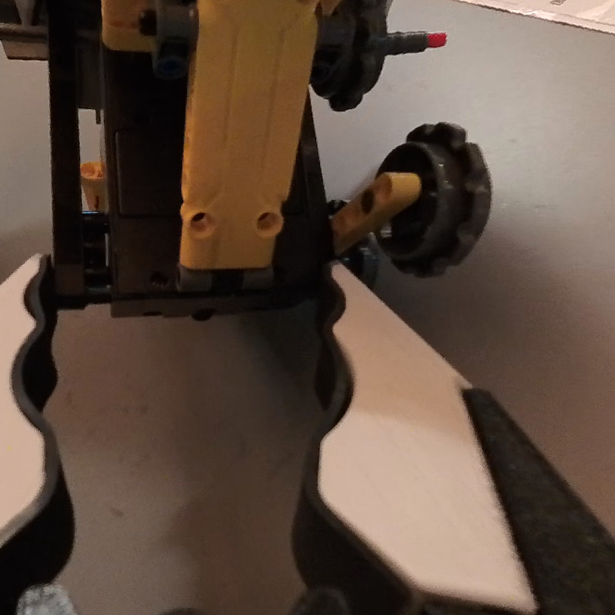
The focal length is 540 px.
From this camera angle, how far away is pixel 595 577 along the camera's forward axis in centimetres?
7.1

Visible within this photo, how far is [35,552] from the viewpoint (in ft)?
0.20

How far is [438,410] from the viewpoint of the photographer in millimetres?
92

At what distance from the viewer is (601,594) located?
6.9 cm

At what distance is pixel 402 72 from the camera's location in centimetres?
25.2

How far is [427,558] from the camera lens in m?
0.07

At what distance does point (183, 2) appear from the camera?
11.1cm

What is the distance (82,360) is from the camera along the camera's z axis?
24.8cm

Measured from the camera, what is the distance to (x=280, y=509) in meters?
0.18

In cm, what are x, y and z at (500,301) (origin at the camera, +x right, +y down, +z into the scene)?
(5.6, -0.2, 18.5)

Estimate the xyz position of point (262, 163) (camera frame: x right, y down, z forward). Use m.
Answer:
(-0.011, -0.031, 0.115)
